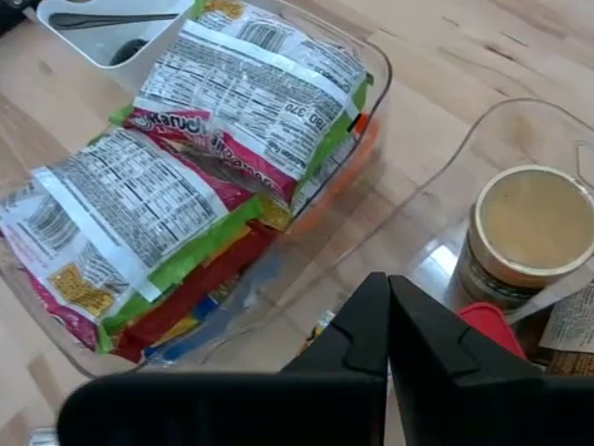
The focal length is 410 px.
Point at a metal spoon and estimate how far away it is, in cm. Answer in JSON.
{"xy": [64, 20], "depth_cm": 38.2}
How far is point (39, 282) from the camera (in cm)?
21.0
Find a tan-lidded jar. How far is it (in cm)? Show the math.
Pixel: (533, 238)
Edge pixels: (488, 184), (553, 281)
Apparent size = sqrt((553 - 488)**2 + (281 - 184)**2) = 117 px
Physical size ~ 5.5 cm
Depth = focal length * physical size / apparent size = 410 * 5.5 / 117 = 19.3 cm
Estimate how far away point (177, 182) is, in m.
0.224
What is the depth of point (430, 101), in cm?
36.8
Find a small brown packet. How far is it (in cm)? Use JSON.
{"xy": [585, 337], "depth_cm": 19.9}
